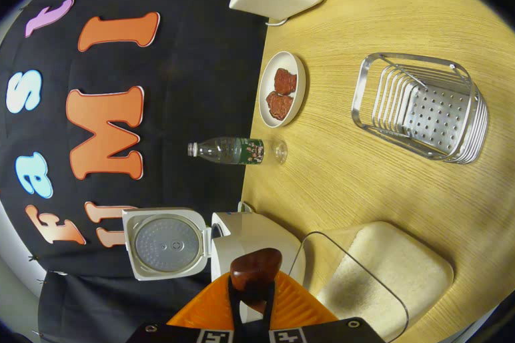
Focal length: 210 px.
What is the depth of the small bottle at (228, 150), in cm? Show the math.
Real span ≈ 21.6 cm
Edges: (187, 149), (286, 152)
Span in pixels = sqrt((286 - 187)^2 + (152 - 149)^2) = 99 px
Depth = focal length * real span / span in pixels = 210 * 21.6 / 99 = 45.8 cm
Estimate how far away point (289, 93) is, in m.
0.437
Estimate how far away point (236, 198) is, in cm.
89.4
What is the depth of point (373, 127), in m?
0.237
